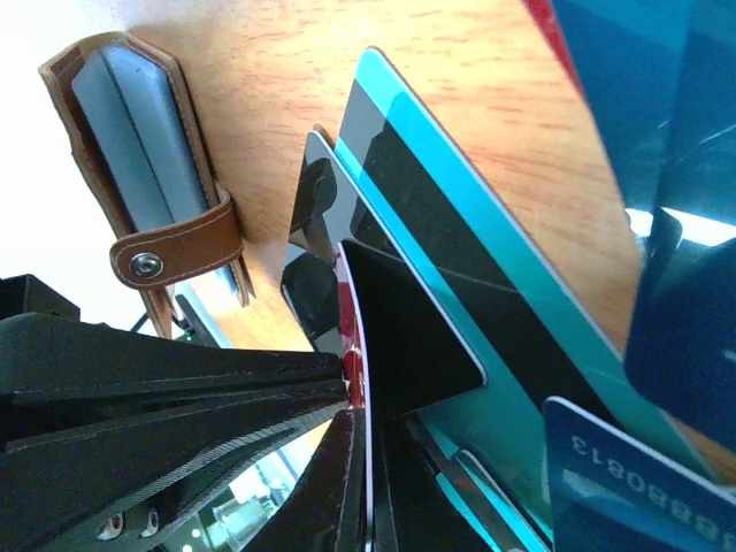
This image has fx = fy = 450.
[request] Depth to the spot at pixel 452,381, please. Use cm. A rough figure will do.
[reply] 8
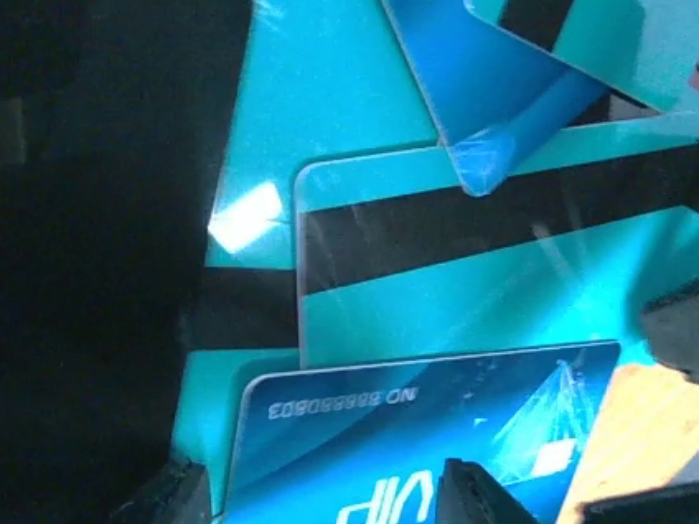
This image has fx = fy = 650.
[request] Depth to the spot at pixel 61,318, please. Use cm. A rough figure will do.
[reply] 8
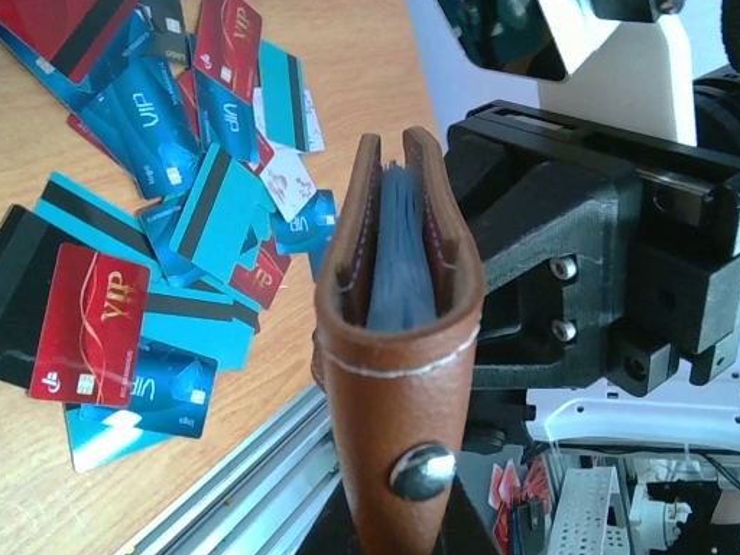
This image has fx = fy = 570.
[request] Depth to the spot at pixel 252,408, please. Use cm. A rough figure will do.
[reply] 42
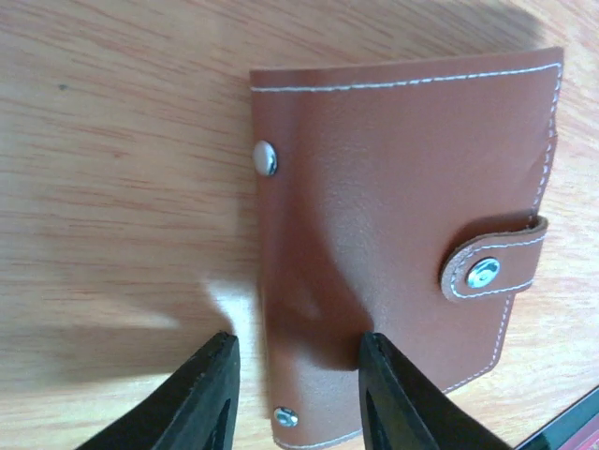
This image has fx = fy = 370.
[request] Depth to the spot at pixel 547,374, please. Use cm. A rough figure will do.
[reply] 18
